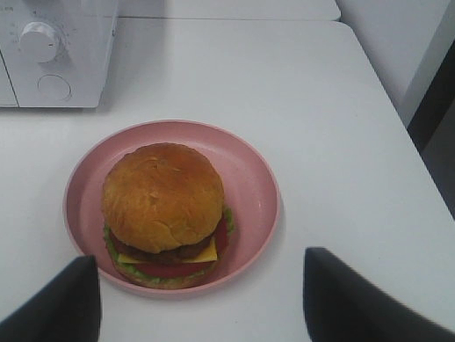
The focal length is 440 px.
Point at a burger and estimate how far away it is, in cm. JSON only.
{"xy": [167, 215], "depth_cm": 33.0}
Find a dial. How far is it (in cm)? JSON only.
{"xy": [40, 41], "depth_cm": 43.5}
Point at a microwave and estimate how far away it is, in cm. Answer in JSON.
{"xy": [5, 38], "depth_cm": 45.0}
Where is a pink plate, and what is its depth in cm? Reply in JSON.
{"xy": [249, 182], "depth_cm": 45.8}
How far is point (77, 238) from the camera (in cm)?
39.3
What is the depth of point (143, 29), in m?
0.677
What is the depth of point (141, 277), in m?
0.361
